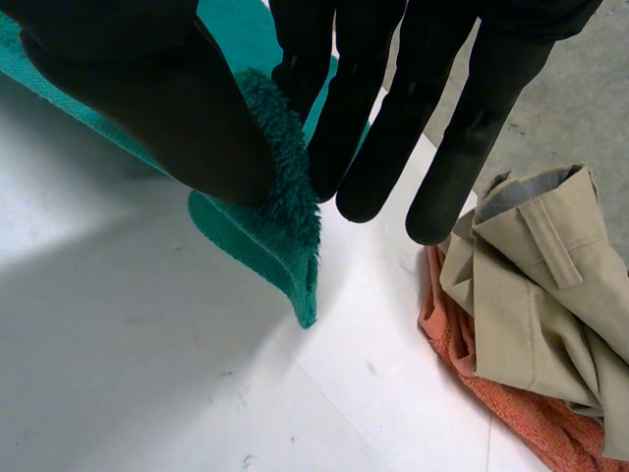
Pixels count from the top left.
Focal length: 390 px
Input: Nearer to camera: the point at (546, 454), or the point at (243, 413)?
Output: the point at (243, 413)
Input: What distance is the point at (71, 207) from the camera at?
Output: 16.0 centimeters
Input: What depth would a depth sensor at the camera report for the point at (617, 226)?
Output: 57.8 centimeters
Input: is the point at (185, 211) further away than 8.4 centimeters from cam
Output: yes
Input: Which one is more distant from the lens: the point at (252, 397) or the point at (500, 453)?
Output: the point at (500, 453)
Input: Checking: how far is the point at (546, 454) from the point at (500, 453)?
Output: 4.6 centimeters
